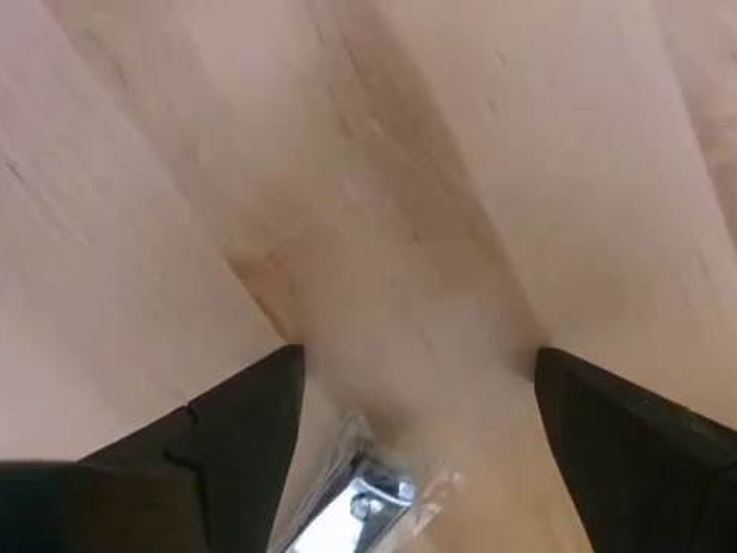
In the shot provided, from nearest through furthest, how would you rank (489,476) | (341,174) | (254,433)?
(254,433), (341,174), (489,476)

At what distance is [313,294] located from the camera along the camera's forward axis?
0.342 feet

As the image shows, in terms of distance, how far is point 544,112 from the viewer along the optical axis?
0.299 ft

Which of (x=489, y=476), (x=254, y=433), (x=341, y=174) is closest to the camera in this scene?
(x=254, y=433)

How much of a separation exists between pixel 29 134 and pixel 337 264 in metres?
0.062

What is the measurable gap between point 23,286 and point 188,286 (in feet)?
0.113

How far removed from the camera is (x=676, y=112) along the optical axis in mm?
90

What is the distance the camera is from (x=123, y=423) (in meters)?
0.116

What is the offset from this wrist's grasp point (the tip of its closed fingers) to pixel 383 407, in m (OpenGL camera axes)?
(-0.010, -0.011, -0.004)

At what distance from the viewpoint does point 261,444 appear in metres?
0.079

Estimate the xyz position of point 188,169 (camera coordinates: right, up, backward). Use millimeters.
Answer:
(-34, 20, -96)

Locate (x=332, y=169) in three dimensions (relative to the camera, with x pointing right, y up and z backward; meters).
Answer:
(-0.007, 0.020, -0.096)

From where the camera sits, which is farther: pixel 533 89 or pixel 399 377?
pixel 399 377

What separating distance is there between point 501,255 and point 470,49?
39 mm

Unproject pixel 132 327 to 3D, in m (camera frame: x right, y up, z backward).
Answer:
(-0.050, -0.011, -0.108)

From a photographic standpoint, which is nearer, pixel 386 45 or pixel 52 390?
pixel 386 45

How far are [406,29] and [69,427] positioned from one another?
113 millimetres

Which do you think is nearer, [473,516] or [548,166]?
[548,166]

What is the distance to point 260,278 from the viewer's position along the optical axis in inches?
4.06

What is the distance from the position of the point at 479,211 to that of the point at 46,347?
97 millimetres

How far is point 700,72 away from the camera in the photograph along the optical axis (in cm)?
8.8

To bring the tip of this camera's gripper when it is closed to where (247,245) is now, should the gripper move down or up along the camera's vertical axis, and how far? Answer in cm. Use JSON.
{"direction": "up", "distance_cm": 2.5}

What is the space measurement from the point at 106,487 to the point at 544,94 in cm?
8.9

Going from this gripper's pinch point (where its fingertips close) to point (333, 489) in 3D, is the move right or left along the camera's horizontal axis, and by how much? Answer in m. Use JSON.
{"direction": "left", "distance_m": 0.022}

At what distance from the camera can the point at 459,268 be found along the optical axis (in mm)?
101

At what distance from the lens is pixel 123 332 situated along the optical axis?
0.108m

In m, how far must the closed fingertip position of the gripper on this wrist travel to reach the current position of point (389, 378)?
0.010
